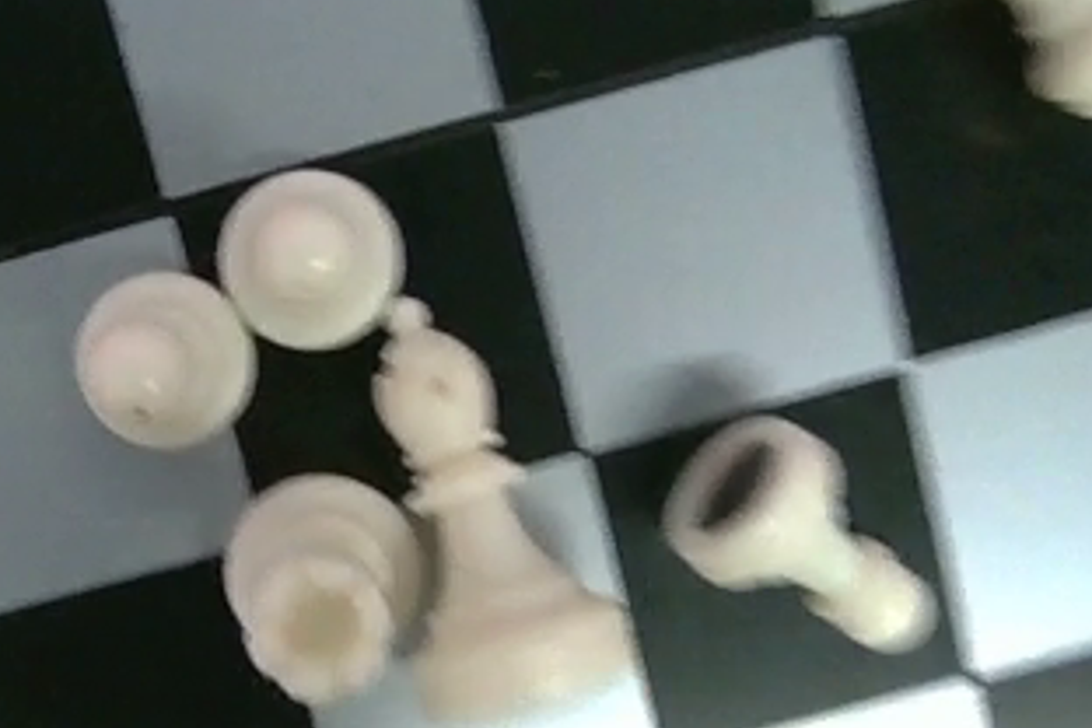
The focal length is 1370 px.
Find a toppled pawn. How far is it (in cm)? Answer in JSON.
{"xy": [166, 355], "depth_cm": 12.1}
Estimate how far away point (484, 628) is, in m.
0.116
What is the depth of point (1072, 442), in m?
0.130
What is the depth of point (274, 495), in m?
0.126
